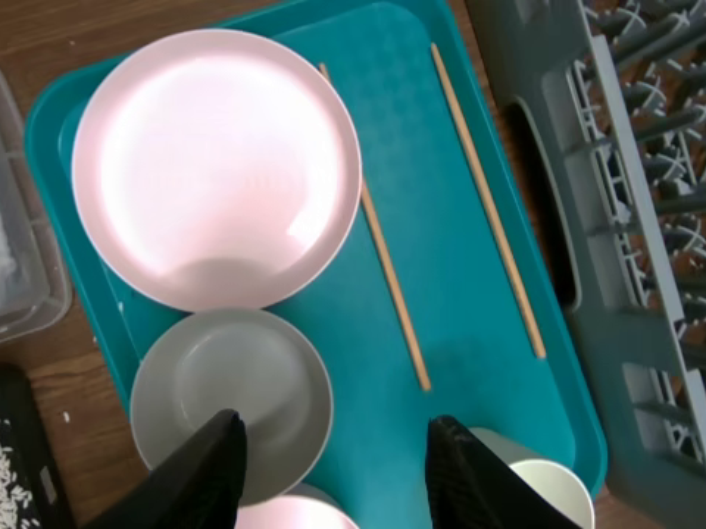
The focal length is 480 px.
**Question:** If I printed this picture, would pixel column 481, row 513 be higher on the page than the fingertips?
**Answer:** No.

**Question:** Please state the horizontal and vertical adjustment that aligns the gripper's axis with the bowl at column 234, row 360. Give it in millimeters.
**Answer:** It's 71mm to the left and 131mm down.

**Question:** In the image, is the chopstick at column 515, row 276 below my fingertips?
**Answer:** No.

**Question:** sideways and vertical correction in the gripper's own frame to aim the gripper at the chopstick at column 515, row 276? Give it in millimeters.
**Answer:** Move 129mm to the right and 87mm down.

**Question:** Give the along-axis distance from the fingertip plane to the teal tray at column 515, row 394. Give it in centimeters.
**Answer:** About 20.3cm, forward only.

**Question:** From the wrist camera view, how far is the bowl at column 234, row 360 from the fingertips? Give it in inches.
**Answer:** 9.7in, roughly.

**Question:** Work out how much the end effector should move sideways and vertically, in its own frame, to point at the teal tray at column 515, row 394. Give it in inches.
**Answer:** It's 5.2in to the right and 6.6in down.

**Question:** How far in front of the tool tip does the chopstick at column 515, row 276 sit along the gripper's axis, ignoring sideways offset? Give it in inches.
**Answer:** Roughly 9.3in ahead of the tips.

